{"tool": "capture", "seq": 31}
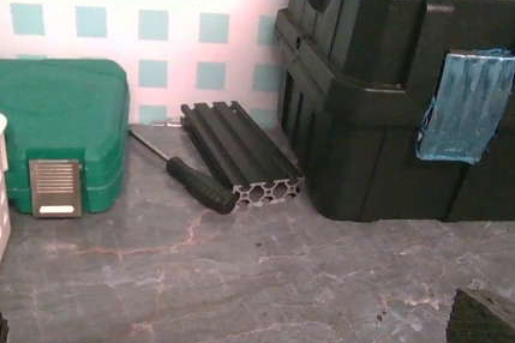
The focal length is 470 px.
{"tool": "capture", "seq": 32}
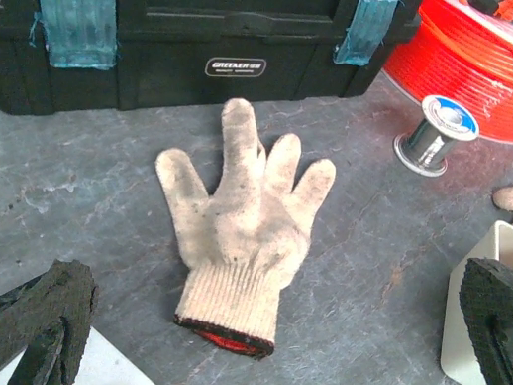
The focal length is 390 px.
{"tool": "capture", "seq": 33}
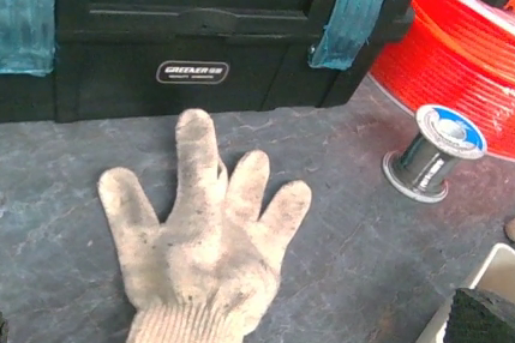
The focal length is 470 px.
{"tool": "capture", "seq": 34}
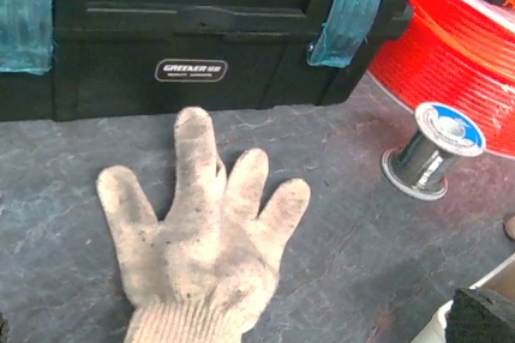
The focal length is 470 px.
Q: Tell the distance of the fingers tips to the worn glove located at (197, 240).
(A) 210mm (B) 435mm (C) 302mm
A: (A) 210mm
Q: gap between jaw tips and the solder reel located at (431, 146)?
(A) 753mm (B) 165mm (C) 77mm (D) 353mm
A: (D) 353mm
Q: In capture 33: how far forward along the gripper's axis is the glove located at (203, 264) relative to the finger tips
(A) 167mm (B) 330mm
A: (A) 167mm
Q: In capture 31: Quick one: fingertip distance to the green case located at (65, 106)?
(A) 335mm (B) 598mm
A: (A) 335mm
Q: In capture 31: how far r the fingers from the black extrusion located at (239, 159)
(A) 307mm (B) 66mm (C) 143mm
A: (A) 307mm
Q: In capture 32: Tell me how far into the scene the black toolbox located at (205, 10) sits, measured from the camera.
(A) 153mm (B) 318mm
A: (B) 318mm
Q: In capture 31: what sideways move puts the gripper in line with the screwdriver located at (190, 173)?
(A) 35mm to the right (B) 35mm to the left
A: (B) 35mm to the left
